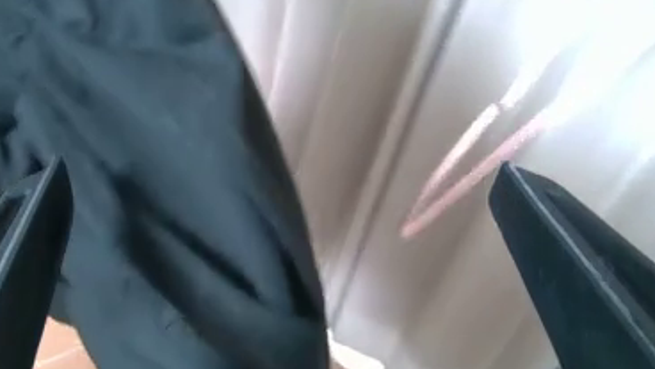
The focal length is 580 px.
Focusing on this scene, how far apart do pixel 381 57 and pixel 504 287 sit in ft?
1.491

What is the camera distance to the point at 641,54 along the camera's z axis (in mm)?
724

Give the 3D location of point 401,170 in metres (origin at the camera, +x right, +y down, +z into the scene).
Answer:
(0.133, -0.025, 1.107)

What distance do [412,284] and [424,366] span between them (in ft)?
0.615

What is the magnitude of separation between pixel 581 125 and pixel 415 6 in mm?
320

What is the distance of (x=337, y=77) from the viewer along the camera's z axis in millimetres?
1159

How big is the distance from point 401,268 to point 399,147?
0.279 meters

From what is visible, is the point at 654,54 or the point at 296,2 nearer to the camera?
the point at 654,54

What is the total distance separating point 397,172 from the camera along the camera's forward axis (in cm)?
111.3

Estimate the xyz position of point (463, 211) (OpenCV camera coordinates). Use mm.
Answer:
(233, 48, 1046)

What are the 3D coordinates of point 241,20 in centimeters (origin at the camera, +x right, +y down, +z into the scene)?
(-20.2, -37.7, 132.4)

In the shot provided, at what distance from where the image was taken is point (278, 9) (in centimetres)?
122.8

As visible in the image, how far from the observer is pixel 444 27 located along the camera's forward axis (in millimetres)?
923

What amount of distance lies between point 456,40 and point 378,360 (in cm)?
83.5

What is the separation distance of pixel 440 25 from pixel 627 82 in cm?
28.5

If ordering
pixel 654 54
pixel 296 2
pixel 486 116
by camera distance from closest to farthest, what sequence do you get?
pixel 654 54 < pixel 486 116 < pixel 296 2

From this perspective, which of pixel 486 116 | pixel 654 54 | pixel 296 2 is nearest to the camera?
pixel 654 54

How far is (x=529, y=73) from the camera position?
853 mm

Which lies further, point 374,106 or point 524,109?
point 374,106

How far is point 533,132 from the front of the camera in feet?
2.827

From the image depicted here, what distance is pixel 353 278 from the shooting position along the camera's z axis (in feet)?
4.367

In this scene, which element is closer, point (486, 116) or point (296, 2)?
point (486, 116)

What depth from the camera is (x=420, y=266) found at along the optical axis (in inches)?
46.57
